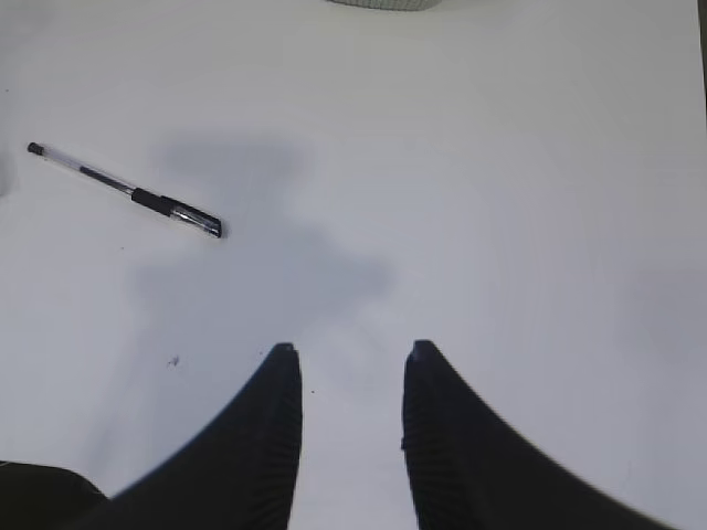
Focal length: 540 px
Between the spot at pixel (589, 498) and the spot at pixel (30, 87), the greater distance from the camera belongs to the spot at pixel (30, 87).
Between the spot at pixel (55, 282) and the spot at pixel (523, 118), the greater distance from the camera belongs to the spot at pixel (523, 118).
The camera sees the spot at pixel (465, 271) at a depth of 0.40 m.
Looking through the camera, the spot at pixel (335, 343) is about 0.38 m away.
The z-distance from the camera to the spot at pixel (524, 220) is 0.41 m.
The distance from the spot at pixel (55, 282) to the spot at pixel (524, 220) is 0.34 m.
